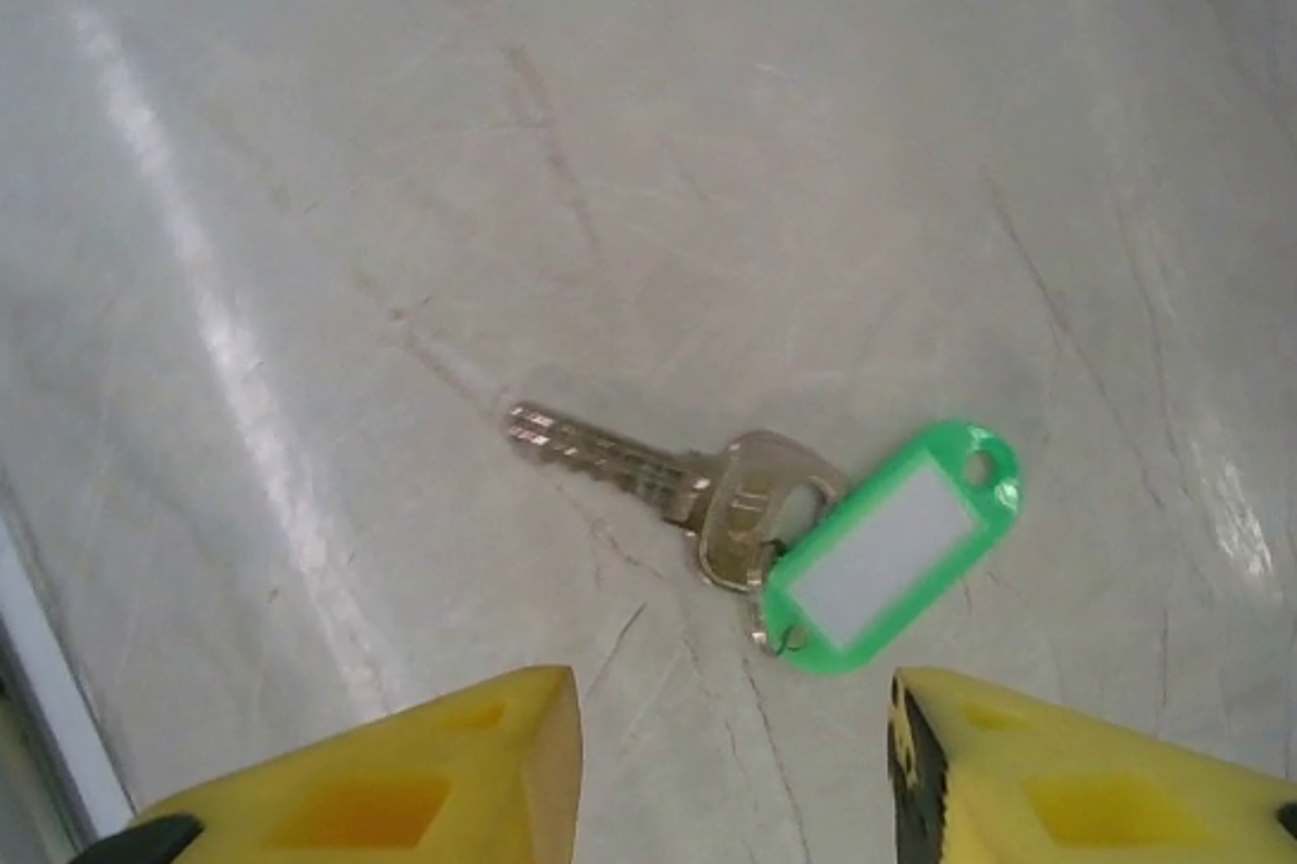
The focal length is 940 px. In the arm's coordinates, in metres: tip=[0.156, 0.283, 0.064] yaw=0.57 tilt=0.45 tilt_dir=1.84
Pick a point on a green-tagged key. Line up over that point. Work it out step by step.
Green-tagged key: at (736, 498)
Spot straight below the gripper: (684, 580)
Error right in the image ~ 0.008 m
Error up in the image ~ 0.013 m
Image right, in the arm's axes = (cos(yaw), sin(yaw)) = (cos(0.57), sin(0.57)) = (0.842, 0.540)
Image up, in the arm's axes = (-sin(yaw), cos(yaw)) = (-0.540, 0.842)
Move = error right * image right + error up * image up = 0.008 * (0.842, 0.540) + 0.013 * (-0.540, 0.842) = (0.000, 0.015) m
Goal = tip + move = (0.156, 0.283) + (0.000, 0.015) = (0.156, 0.298) m
Distance to move = sqrt(0.000**2 + 0.015**2) = 0.015 m
Already lined up (within 0.02 m)? 0.015 < 0.02, so yes
